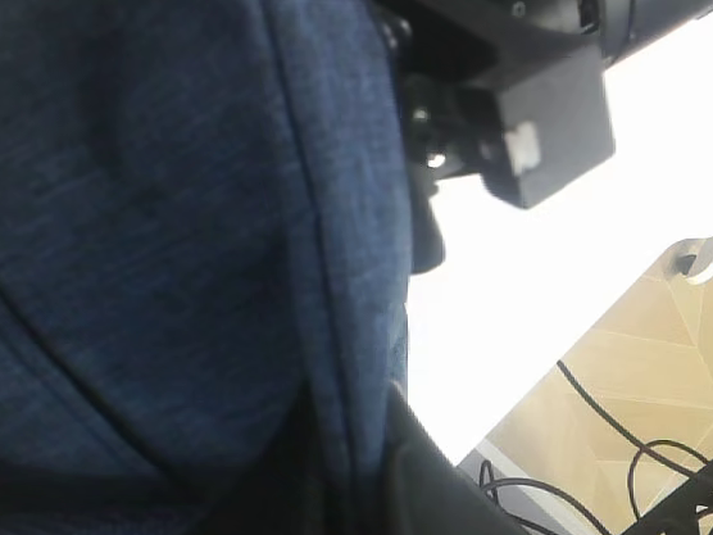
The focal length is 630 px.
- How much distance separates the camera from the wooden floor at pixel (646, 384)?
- 156.6 centimeters
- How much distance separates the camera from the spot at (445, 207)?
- 33.8 centimeters
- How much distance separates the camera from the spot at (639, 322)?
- 154.0 centimeters
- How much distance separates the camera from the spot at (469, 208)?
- 34.7 centimeters
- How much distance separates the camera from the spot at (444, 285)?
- 34.0 centimeters
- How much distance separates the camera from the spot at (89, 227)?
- 11.1 centimeters
